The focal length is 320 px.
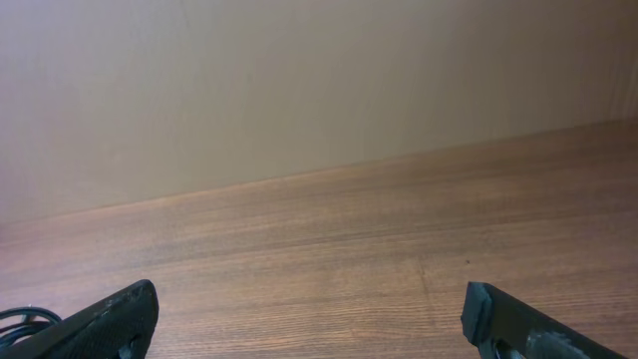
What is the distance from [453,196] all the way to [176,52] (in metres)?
0.504

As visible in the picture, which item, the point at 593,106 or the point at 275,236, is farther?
the point at 593,106

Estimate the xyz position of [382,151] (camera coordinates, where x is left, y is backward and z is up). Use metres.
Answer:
(-0.126, -0.614, 0.052)

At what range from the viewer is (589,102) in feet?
1.822

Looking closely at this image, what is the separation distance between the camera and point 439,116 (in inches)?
22.84

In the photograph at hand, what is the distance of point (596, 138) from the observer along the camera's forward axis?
20.49 inches

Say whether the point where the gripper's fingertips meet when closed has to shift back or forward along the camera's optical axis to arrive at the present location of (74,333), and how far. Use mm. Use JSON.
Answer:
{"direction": "back", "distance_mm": 32}

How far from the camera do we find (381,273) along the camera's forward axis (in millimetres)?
351

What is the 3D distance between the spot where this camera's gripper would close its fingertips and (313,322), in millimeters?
240

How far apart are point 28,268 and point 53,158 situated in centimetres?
23.8

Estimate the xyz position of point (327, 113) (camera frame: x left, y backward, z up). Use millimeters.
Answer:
(-21, -586, 118)

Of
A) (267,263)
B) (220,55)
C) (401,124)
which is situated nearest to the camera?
(267,263)

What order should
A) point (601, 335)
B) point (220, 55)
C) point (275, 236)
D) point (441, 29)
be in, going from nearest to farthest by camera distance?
point (601, 335) < point (275, 236) < point (441, 29) < point (220, 55)

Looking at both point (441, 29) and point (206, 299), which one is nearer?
point (206, 299)

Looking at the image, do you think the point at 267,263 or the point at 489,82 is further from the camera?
the point at 489,82

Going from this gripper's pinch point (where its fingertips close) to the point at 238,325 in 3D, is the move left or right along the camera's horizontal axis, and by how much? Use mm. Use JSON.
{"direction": "left", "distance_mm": 79}

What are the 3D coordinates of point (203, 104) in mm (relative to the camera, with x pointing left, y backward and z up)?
(205, -589, 135)

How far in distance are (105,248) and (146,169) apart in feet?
0.602

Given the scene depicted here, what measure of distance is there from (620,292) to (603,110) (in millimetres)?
434

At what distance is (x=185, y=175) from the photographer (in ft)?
2.154

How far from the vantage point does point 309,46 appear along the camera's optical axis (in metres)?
0.537

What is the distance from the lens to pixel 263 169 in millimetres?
643

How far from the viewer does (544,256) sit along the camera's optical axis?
324 mm

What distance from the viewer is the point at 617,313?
0.257m

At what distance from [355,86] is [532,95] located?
30.8cm

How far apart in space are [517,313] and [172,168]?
670 mm

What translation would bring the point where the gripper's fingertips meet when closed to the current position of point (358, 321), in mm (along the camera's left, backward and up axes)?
(-40, -207, -99)
